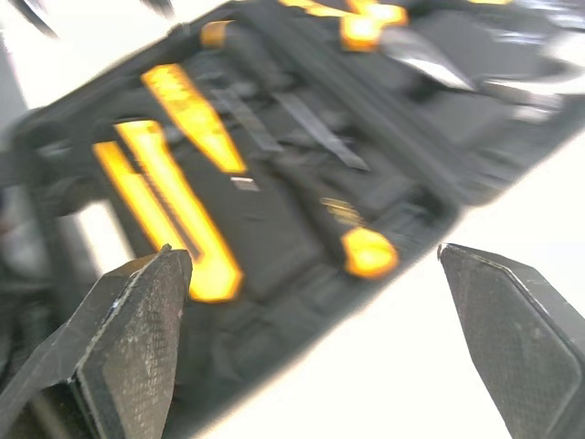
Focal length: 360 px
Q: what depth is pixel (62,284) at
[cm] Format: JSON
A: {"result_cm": 18.4}
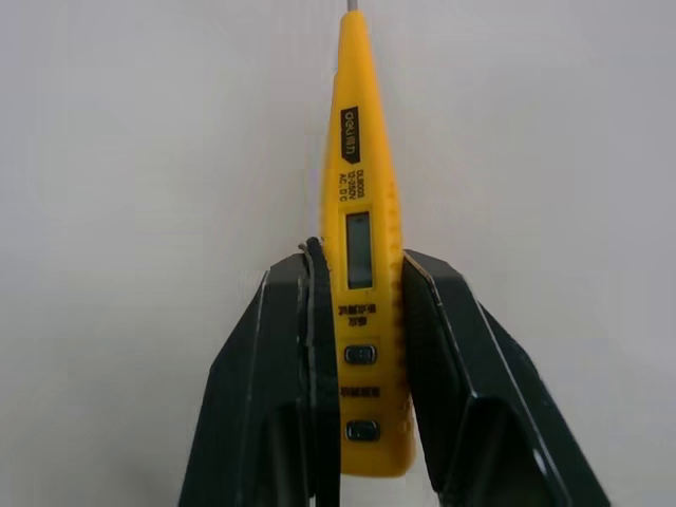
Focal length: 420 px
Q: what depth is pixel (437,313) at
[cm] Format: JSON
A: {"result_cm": 6.6}
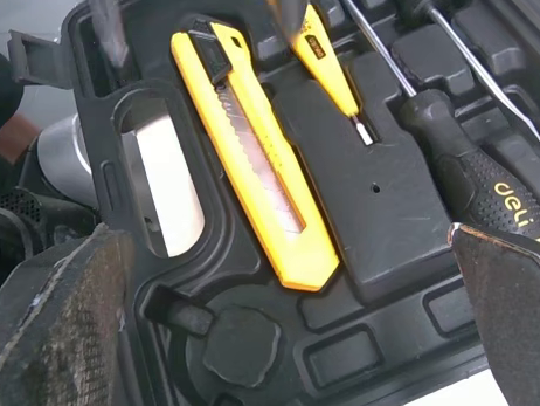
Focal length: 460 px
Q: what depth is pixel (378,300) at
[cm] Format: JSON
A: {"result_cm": 16.3}
